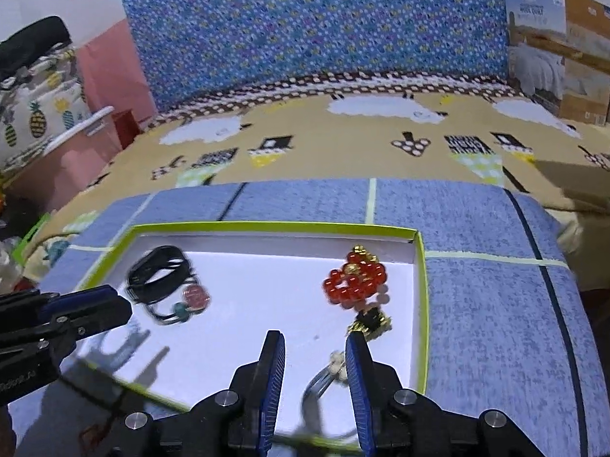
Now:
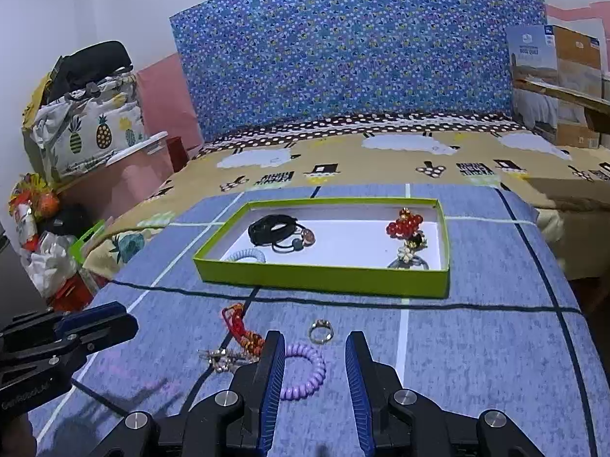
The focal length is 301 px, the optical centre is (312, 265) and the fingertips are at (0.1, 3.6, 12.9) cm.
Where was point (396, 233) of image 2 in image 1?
[339, 299]
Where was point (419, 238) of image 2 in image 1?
[375, 320]
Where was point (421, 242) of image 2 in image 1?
[379, 327]
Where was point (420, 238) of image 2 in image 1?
[377, 320]
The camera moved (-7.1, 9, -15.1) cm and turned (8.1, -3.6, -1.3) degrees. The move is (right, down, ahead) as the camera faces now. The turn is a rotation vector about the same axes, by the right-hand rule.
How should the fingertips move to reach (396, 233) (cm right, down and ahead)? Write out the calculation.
Same point in image 1: (339, 299)
Lens distortion: small
Without the rotation = (339, 299) rotated by (-8.1, 3.6, 1.3) degrees = (358, 344)
Disparity in y = 344 − 233 = 111 px
Pixels from centre = 344 − 265 = 79 px
Depth = (focal length × move down − pixels from centre × move ahead) ÷ disparity = (301 × 9 − 79 × (-15.1)) ÷ 111 = (2709 − (-1192.9)) ÷ 111 = 3901.9 ÷ 111 = 35.2 cm
Right of the camera ≈ 10.0 cm
Down from the camera ≈ -3.9 cm
Offset = (right, down, depth) − fingertips = (10.0, -3.9, 35.2) − (0.1, 3.6, 12.9) = (9.9, -7.5, 22.3) cm
Would the fingertips close on that exact spot? no
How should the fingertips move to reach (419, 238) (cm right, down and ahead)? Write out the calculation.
Same point in image 1: (375, 320)
Lens distortion: small
Without the rotation = (375, 320) rotated by (-8.1, 3.6, 1.3) degrees = (396, 368)
Disparity in y = 368 − 238 = 130 px
Pixels from centre = 368 − 265 = 103 px
Depth = (focal length × move down − pixels from centre × move ahead) ÷ disparity = (301 × 9 − 103 × (-15.1)) ÷ 130 = (2709 − (-1555.3)) ÷ 130 = 4264.3 ÷ 130 = 32.8 cm
Right of the camera ≈ 12.1 cm
Down from the camera ≈ -3.1 cm
Offset = (right, down, depth) − fingertips = (12.1, -3.1, 32.8) − (0.1, 3.6, 12.9) = (12.0, -6.7, 19.9) cm
Would the fingertips close on that exact spot? no
